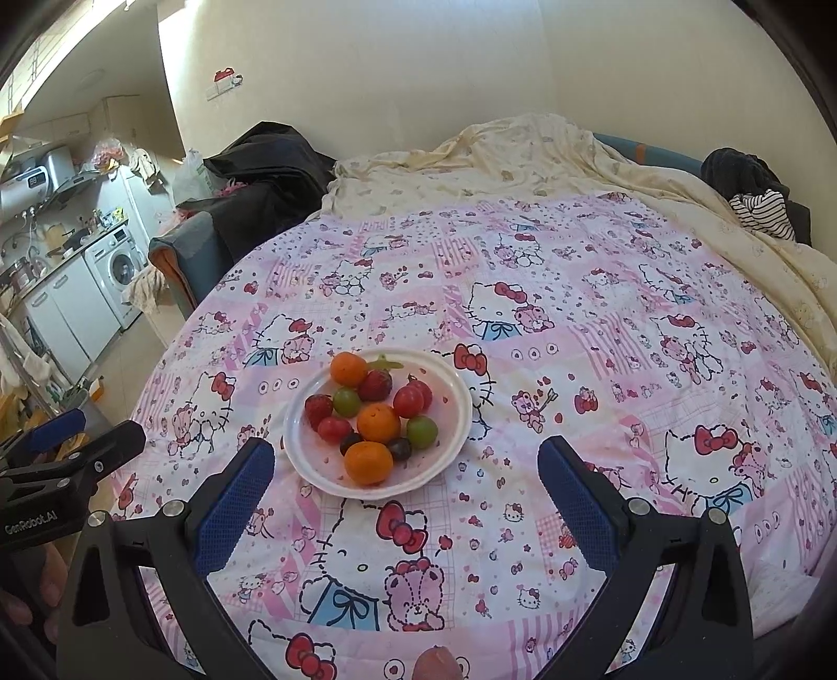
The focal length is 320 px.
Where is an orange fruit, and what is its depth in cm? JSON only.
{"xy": [367, 461], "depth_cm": 27.1}
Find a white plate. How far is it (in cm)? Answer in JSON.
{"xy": [318, 461], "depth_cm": 30.5}
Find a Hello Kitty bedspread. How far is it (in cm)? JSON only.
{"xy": [588, 322], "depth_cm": 36.7}
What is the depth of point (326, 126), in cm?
128.9
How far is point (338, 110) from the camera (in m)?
1.241
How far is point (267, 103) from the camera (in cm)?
115.6
